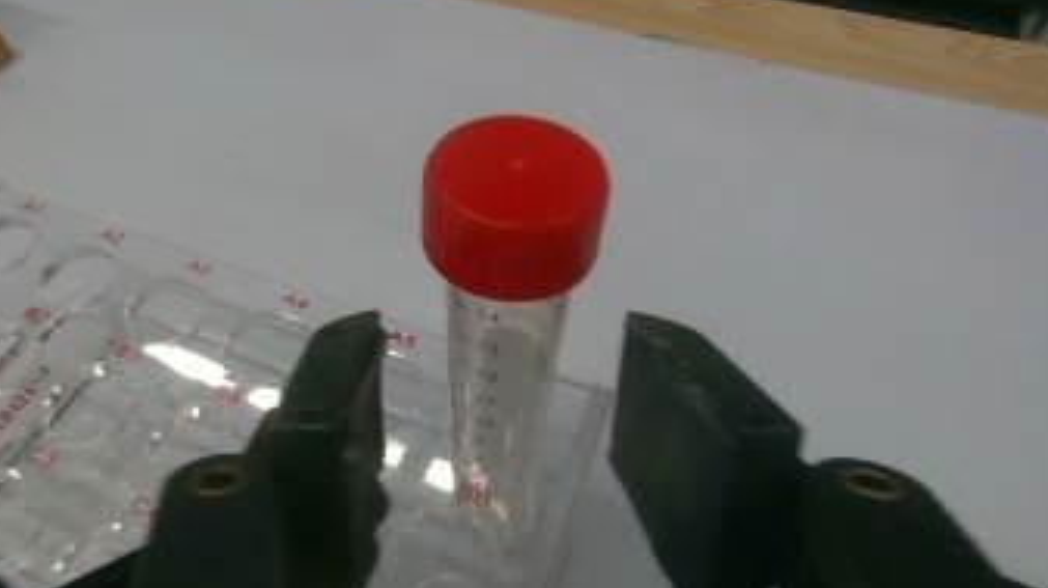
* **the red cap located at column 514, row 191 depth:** 7cm
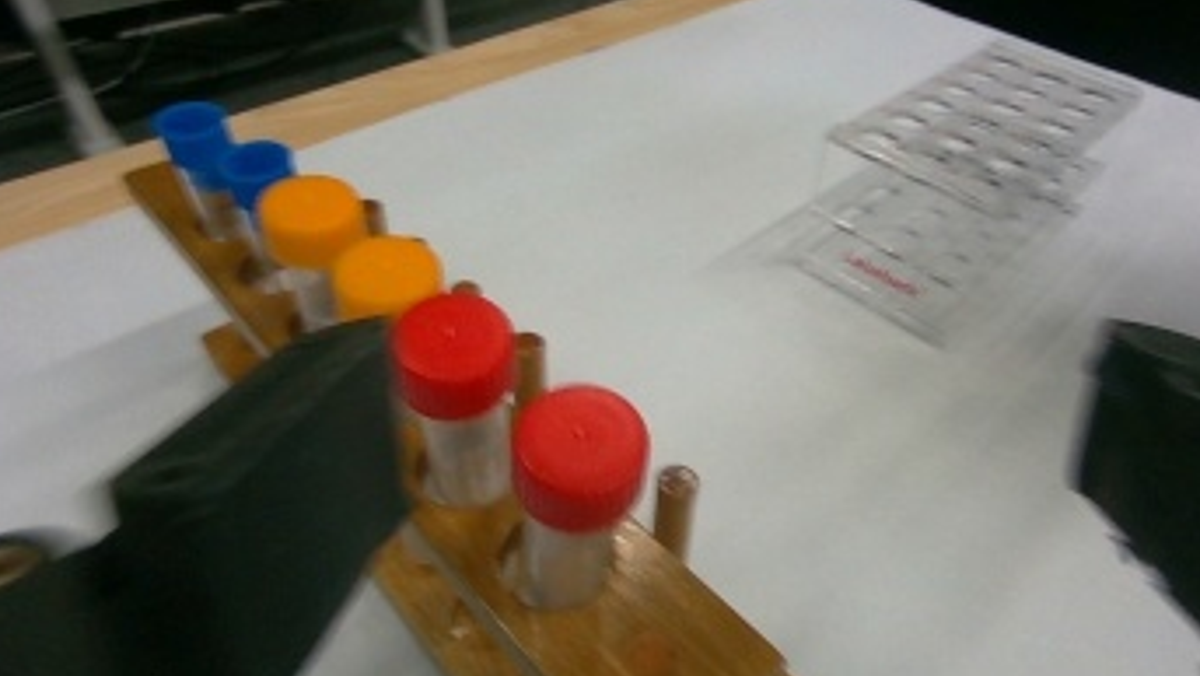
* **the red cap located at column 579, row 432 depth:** 12cm
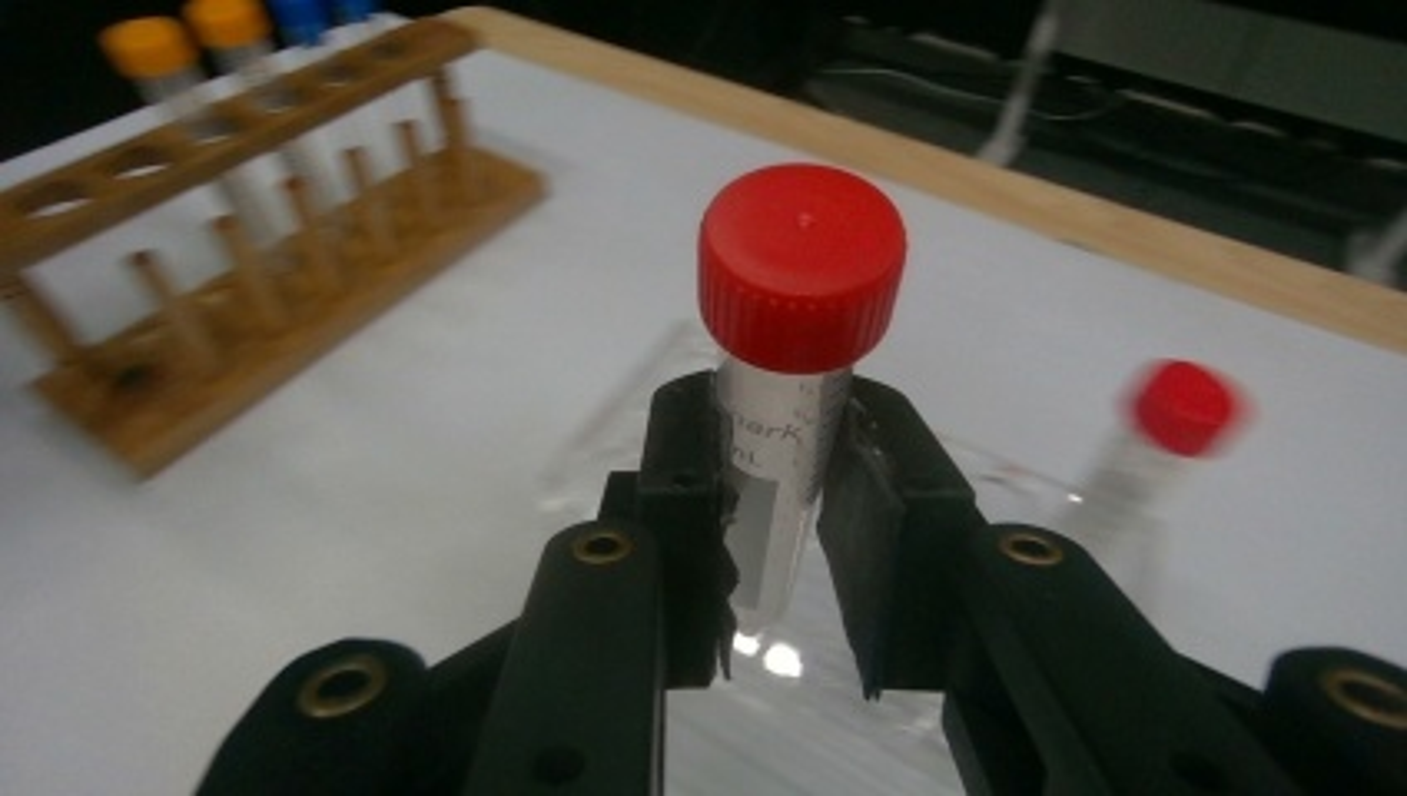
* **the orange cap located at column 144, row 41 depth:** 25cm
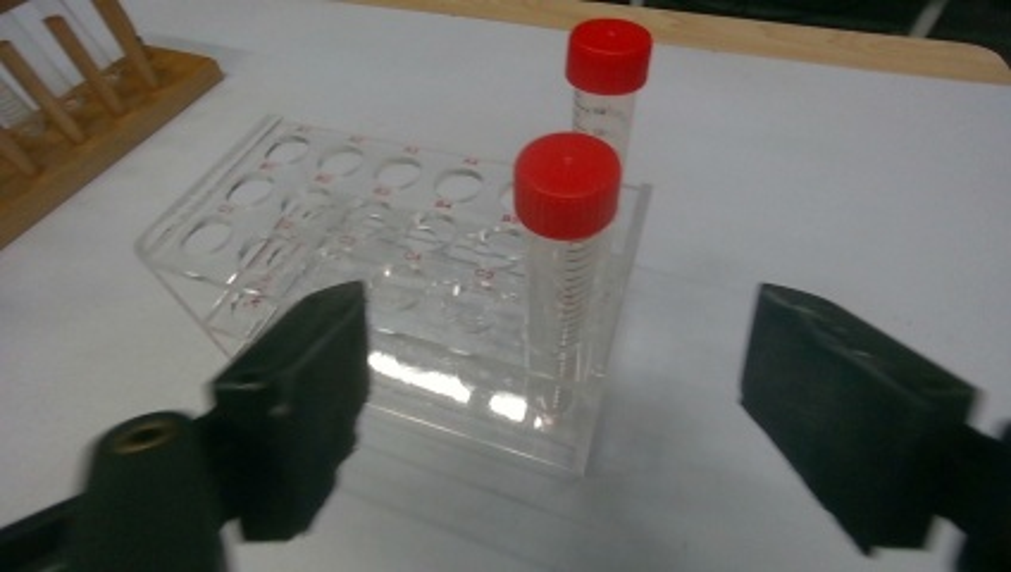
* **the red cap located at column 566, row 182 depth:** 9cm
